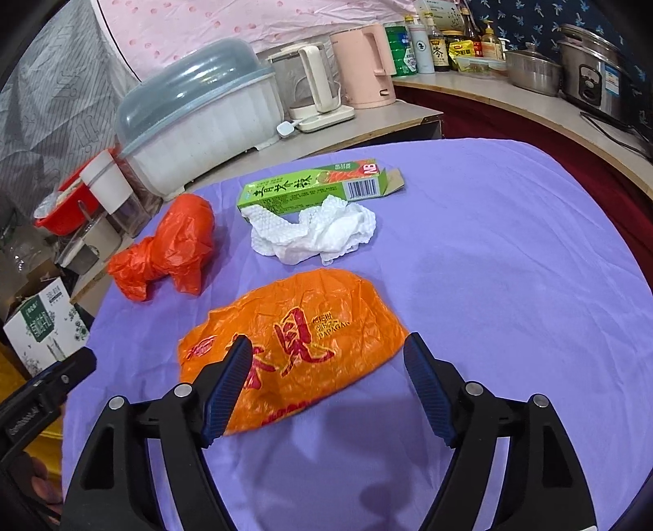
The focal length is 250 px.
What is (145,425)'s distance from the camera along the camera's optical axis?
56 mm

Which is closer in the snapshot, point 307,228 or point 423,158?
point 307,228

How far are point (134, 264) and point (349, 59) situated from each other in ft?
2.14

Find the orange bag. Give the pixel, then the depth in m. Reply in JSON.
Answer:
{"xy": [294, 339], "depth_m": 0.135}

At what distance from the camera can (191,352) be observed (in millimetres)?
148

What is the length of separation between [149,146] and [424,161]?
51.9 centimetres

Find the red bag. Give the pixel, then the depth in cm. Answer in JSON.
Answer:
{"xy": [167, 249], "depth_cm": 18.7}

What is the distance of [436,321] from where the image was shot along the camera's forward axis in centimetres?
14.5

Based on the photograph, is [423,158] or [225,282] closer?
[225,282]

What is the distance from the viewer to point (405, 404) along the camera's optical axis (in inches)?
4.69

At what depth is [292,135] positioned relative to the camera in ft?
1.75

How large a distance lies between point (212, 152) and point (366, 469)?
0.59 meters

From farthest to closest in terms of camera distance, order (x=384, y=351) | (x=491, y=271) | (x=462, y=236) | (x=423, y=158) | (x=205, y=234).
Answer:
(x=423, y=158) > (x=205, y=234) > (x=462, y=236) > (x=491, y=271) > (x=384, y=351)

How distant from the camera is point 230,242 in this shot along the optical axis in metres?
0.25

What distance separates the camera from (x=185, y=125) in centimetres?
39.2

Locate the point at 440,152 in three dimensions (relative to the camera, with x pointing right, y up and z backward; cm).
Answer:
(14.2, 15.4, -27.1)

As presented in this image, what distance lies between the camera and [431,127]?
478mm

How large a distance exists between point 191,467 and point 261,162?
1.698ft

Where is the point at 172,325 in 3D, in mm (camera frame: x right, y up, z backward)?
(-141, -46, -196)
